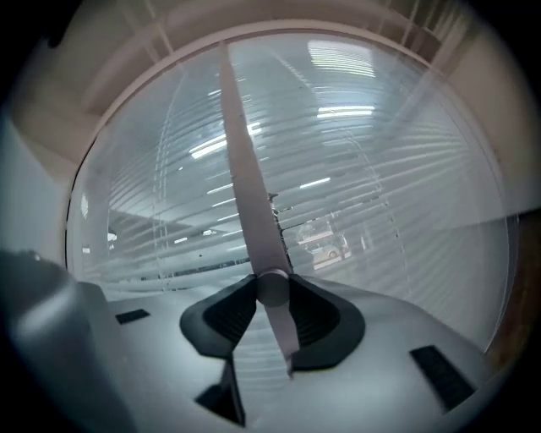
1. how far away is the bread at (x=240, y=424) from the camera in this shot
I'd need a view that shows the bread, and this one doesn't.
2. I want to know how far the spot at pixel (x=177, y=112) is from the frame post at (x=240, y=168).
About 28.0cm
